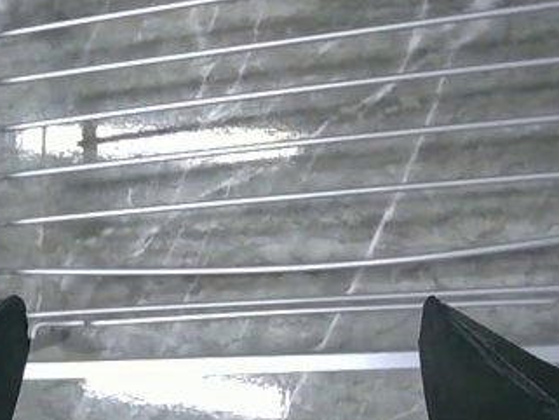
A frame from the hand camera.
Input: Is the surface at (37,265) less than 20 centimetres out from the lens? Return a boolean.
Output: false
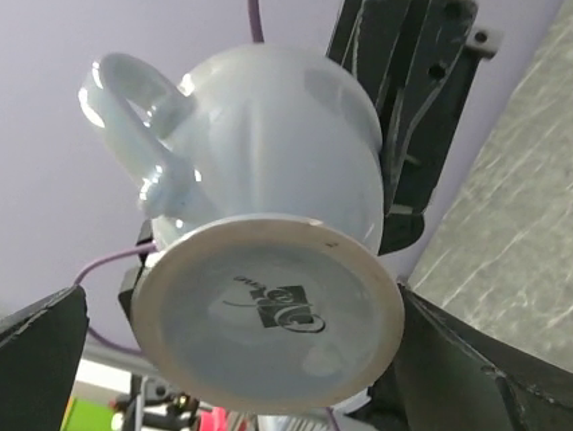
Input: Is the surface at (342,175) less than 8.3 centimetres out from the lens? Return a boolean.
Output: false
